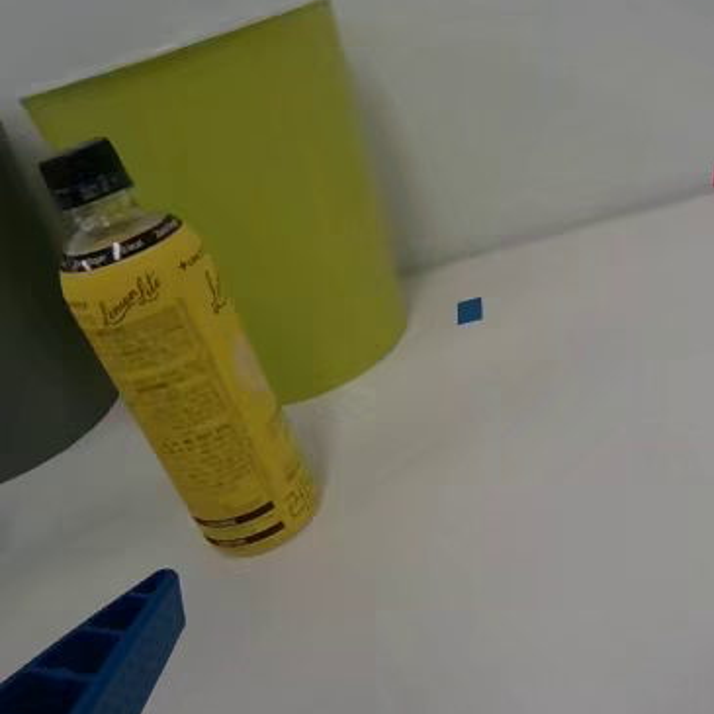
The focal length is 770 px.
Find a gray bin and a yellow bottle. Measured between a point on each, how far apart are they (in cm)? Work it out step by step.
Gray bin: at (32, 378), depth: about 52.0 cm
Yellow bottle: at (180, 370), depth: about 33.4 cm
Offset in the image plane: about 17.2 cm
Depth offset = 52.0 - 33.4 = 18.6 cm
Distance = sqrt(offset in the image plane^2 + depth offset^2) = sqrt(17.2^2 + 18.6^2) = 25.3 cm
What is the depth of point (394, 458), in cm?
43.1
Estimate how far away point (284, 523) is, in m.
0.386
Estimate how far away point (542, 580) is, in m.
0.324
